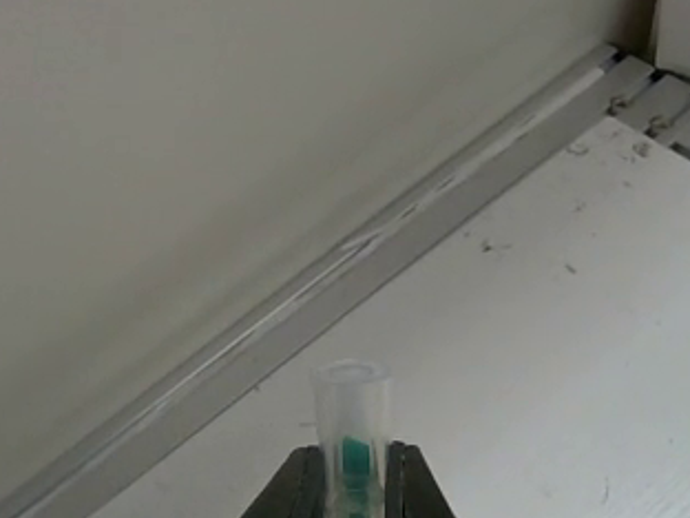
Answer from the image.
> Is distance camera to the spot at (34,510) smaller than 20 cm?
no
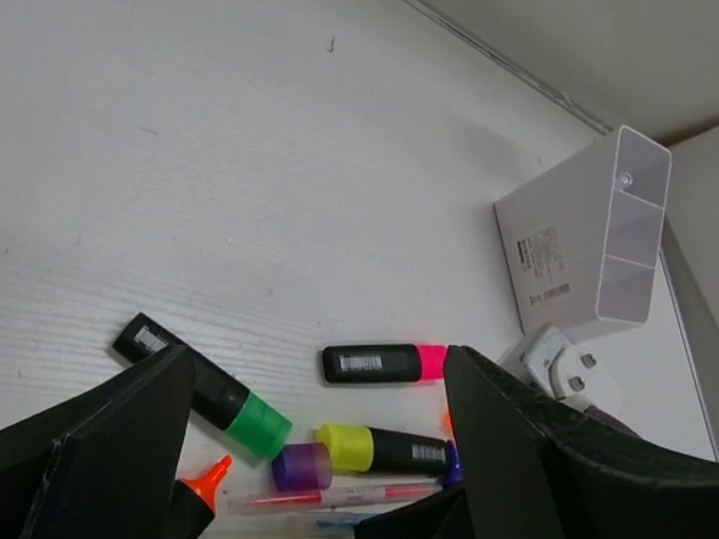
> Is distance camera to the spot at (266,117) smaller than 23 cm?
no
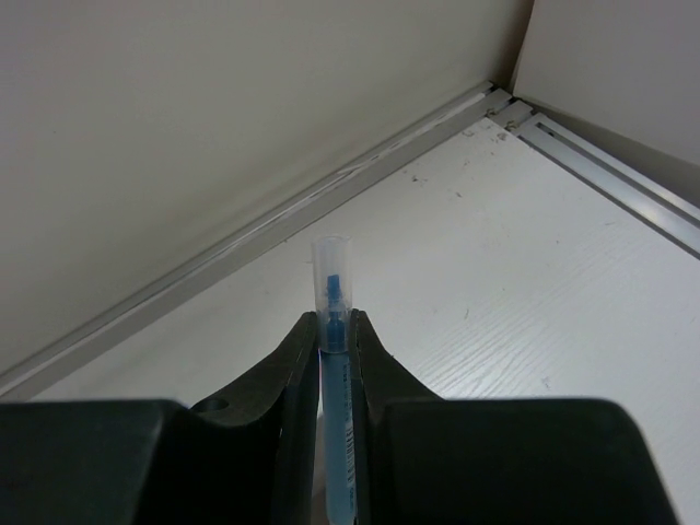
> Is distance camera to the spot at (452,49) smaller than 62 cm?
yes
